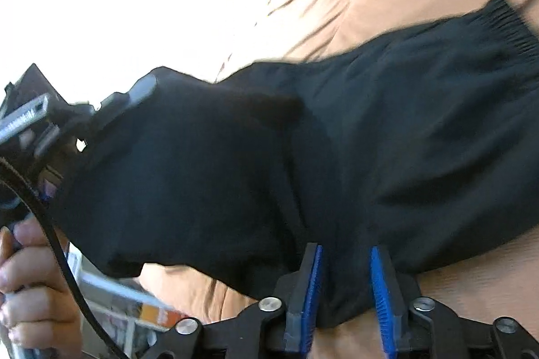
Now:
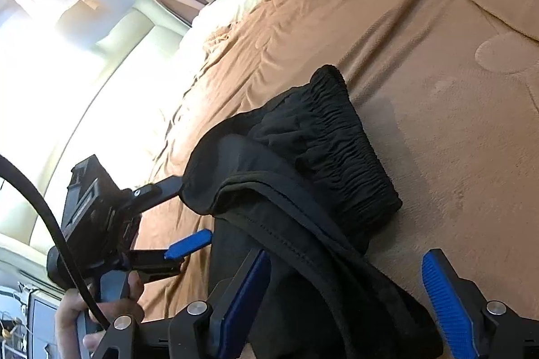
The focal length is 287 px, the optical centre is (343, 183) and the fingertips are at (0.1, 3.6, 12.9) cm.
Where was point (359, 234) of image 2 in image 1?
out of view
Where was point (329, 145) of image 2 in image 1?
[537, 66]
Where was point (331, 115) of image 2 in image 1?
[523, 37]
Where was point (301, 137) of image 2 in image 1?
[498, 55]
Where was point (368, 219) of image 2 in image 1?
out of view
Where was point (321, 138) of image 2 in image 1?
[521, 57]
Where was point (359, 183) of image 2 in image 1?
out of view
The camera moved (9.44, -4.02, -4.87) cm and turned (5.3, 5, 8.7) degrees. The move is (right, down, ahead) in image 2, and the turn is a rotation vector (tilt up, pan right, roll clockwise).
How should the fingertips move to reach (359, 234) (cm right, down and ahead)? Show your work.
In image 1: out of view, so can't triangulate
Estimated depth ≈ 17.1 cm
Right of the camera = (x − centre x) × depth ÷ focal length = (359 − 343) × 17.1 ÷ 287 = 1.0 cm
Down from the camera = (y − centre y) × depth ÷ focal length = (234 − 183) × 17.1 ÷ 287 = 3.0 cm
Offset = (right, down, depth) − fingertips = (1.0, 3.0, 17.1) − (0.1, 3.6, 12.9) = (0.9, -0.6, 4.2) cm
Between the fingers? no
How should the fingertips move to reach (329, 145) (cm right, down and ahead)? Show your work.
In image 1: (537, 66)
Lens distortion: too large to triangulate
Estimated depth ≈ 19.2 cm
Right of the camera = (x − centre x) × depth ÷ focal length = (329 − 343) × 19.2 ÷ 287 = -0.9 cm
Down from the camera = (y − centre y) × depth ÷ focal length = (145 − 183) × 19.2 ÷ 287 = -2.5 cm
Offset = (right, down, depth) − fingertips = (-0.9, -2.5, 19.2) − (0.1, 3.6, 12.9) = (-1.0, -6.1, 6.3) cm
Between the fingers? no
